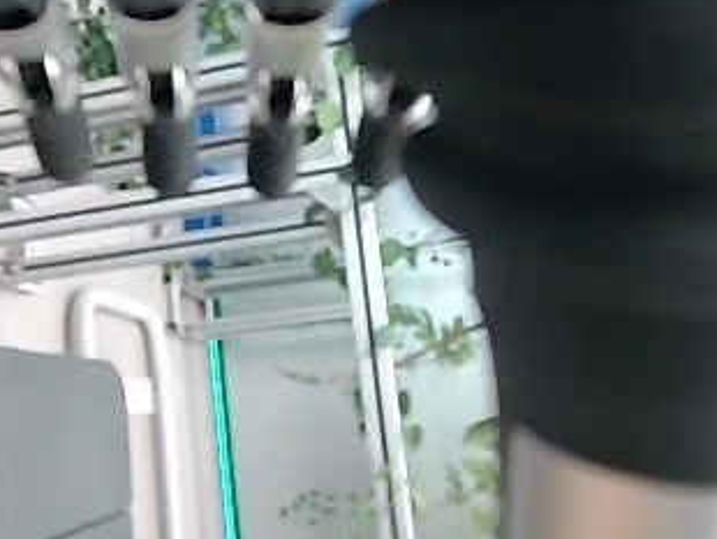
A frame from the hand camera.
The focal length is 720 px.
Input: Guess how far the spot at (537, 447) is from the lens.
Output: It's roughly 7.6 cm from the lens.
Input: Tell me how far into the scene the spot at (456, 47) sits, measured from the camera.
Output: I'd say 6.6 cm.
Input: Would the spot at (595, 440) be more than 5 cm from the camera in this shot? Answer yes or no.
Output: Yes
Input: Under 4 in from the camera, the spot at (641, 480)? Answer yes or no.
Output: Yes
